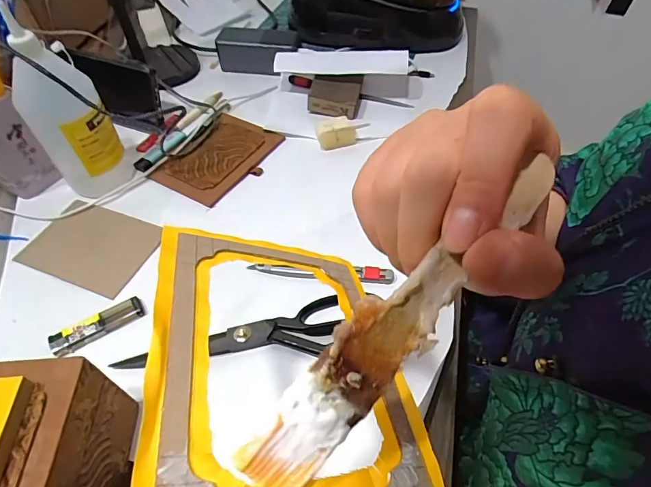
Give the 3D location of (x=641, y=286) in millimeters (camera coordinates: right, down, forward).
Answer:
(159, 22, 201)

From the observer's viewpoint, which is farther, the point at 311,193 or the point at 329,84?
the point at 329,84

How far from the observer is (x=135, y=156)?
56.0cm

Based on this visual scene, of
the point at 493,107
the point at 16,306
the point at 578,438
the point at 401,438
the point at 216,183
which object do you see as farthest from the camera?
the point at 216,183

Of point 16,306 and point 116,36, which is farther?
point 116,36

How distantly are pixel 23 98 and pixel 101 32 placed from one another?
397mm

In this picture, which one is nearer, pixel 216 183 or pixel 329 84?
pixel 216 183

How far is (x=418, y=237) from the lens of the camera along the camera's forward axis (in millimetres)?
136

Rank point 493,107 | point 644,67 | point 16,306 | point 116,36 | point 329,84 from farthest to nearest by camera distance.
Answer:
point 644,67, point 116,36, point 329,84, point 16,306, point 493,107

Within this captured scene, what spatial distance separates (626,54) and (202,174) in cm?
89.6

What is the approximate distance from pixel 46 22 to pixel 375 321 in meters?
0.788

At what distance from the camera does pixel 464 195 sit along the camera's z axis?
0.126m

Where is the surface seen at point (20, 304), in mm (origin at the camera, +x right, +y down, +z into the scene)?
(-308, 62, 421)

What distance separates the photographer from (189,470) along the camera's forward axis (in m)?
0.125

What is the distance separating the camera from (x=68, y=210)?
1.636 feet

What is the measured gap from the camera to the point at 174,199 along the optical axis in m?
0.502

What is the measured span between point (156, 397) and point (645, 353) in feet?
0.675

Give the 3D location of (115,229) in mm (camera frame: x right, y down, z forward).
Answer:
(-242, -16, 482)

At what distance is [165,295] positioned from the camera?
17.3cm

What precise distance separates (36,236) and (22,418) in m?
0.294

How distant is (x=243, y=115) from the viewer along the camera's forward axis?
2.036 ft

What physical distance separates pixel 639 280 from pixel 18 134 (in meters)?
0.594

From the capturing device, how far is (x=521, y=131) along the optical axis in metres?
0.120
